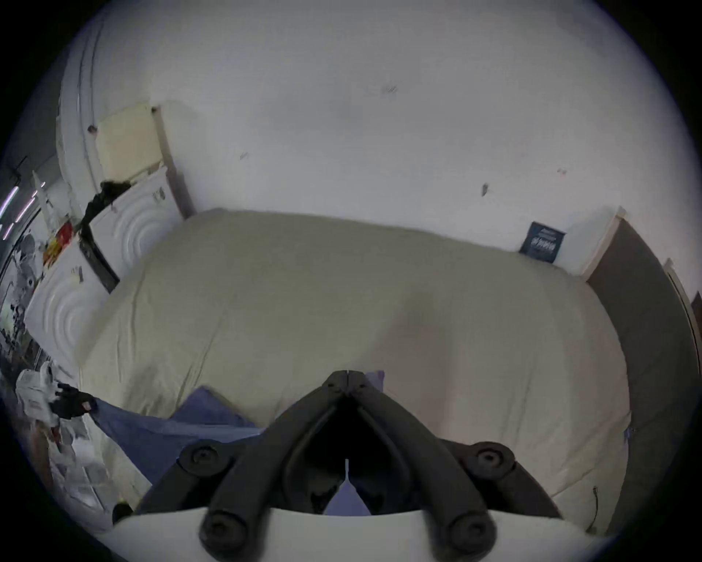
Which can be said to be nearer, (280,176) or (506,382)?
(506,382)

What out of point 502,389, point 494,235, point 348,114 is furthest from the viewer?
point 494,235

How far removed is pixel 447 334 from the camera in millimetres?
400

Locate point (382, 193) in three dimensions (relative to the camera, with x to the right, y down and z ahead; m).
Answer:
(0.115, -0.322, 0.707)

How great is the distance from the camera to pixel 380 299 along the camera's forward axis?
480 mm

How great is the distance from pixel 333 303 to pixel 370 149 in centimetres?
52.5

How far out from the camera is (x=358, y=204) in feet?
2.534

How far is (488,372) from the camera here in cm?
32.5

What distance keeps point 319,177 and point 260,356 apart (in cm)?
67.2

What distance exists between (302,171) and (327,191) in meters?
0.133

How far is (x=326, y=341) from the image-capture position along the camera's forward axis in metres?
0.407

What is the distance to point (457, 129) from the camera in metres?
0.466

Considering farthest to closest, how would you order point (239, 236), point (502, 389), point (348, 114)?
point (239, 236)
point (348, 114)
point (502, 389)

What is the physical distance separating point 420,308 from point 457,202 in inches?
17.04

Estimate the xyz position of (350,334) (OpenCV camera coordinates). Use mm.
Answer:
(-1, 109, 416)

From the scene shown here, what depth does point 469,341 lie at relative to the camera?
38.2cm

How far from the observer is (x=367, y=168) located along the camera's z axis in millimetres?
661

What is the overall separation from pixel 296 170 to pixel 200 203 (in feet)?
2.809

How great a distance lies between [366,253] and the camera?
1.995ft

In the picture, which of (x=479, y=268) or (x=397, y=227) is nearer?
(x=479, y=268)

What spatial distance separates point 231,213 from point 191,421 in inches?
37.82

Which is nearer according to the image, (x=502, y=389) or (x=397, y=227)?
(x=502, y=389)

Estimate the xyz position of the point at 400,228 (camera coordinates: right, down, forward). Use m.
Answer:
(0.175, -0.187, 0.712)
